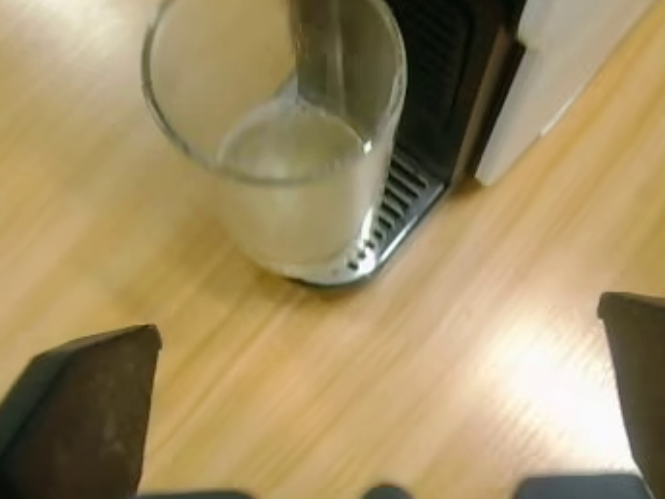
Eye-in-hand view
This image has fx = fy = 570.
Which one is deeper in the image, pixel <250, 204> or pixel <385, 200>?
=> pixel <385, 200>
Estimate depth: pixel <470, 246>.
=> 27.3 cm
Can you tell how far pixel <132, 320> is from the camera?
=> 25.9 cm
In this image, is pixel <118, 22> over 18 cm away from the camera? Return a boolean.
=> true
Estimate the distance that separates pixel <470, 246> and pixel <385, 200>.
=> 5.1 cm
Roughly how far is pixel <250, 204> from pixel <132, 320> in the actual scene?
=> 11.3 cm
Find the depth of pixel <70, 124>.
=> 29.5 cm
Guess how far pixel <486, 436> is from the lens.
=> 23.9 cm
